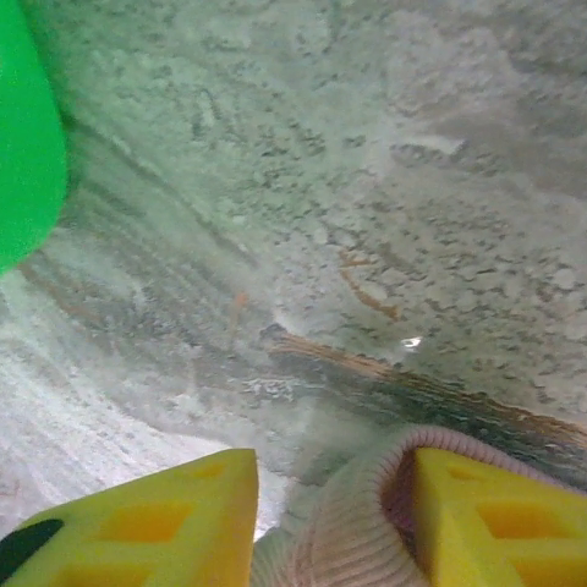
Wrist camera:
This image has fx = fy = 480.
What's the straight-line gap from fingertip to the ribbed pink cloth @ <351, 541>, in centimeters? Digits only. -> 1.3
